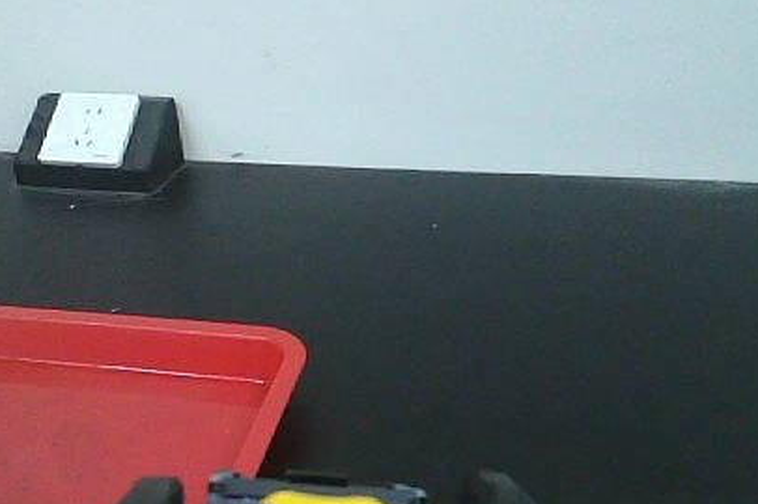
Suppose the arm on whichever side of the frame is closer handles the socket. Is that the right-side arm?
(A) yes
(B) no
B
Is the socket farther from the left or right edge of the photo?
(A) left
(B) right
B
